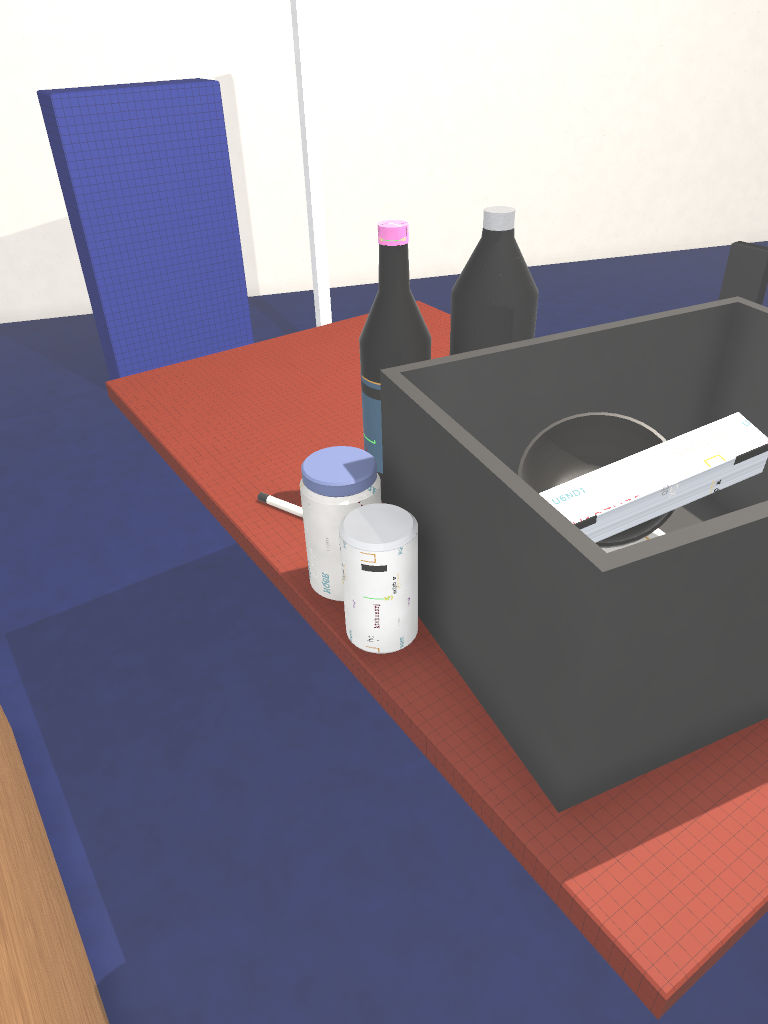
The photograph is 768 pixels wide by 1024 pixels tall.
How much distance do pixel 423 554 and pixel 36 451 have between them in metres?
1.934

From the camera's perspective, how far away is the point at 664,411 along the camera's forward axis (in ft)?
2.556

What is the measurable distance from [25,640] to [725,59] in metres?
3.717

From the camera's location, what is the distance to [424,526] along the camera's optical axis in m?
0.622

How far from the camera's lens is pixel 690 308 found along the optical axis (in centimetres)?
72.8

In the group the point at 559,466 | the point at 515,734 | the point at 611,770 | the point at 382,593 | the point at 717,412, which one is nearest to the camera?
the point at 611,770

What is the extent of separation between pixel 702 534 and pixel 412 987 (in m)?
0.855

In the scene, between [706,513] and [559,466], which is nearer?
[559,466]

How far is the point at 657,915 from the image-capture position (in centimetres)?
46.3

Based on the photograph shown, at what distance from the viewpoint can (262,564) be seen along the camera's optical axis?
79.1 cm

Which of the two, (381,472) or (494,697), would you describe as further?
(381,472)

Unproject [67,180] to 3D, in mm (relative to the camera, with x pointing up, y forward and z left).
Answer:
(963, 2143, 920)

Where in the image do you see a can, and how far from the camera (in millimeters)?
(380, 577), 601 millimeters

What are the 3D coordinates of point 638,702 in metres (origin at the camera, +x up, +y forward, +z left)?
(-0.126, 0.488, -0.169)

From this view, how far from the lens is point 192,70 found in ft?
9.321

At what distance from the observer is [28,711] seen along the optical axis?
139.7 cm

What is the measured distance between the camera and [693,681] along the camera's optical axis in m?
0.504

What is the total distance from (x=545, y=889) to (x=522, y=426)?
0.397 metres
